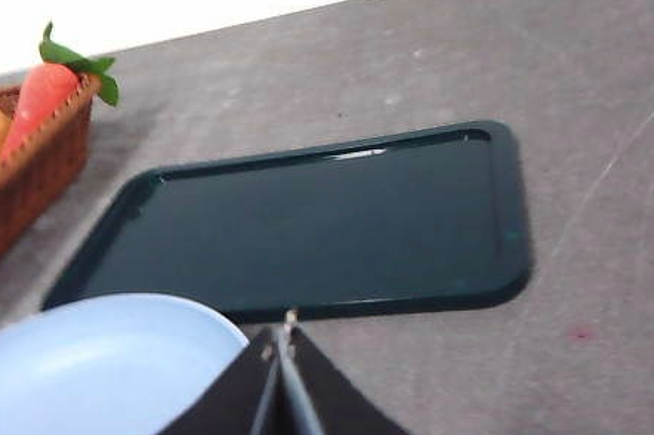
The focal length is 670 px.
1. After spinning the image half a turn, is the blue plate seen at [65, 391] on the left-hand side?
no
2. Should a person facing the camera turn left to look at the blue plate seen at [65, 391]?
no
